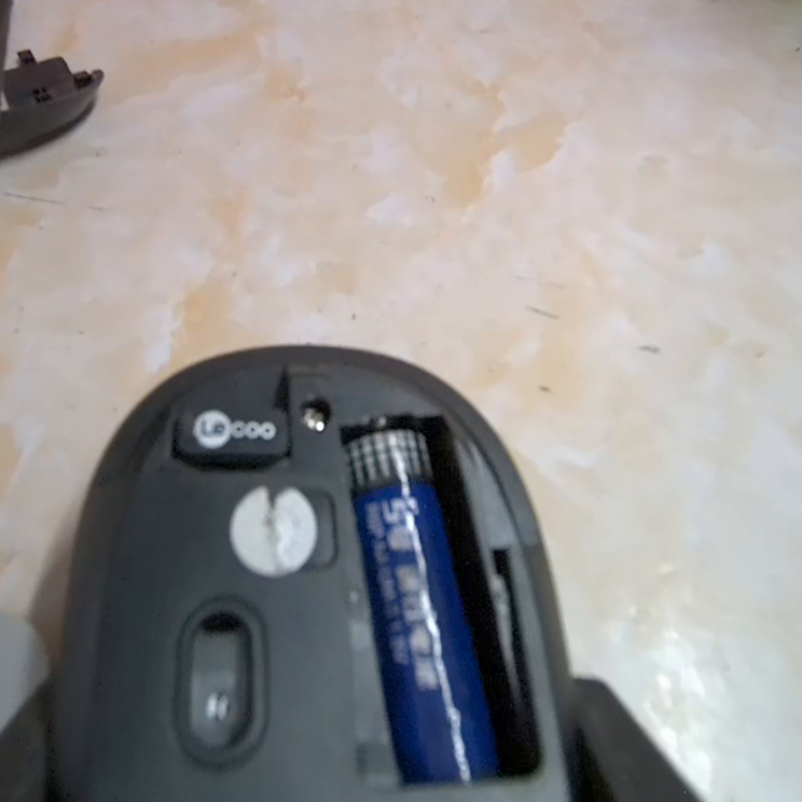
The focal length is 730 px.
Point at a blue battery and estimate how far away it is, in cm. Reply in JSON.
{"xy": [438, 711], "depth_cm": 7.6}
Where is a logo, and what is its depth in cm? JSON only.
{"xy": [215, 428], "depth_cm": 9.2}
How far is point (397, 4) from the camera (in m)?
0.24
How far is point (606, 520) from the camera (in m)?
0.12
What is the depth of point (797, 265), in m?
0.16
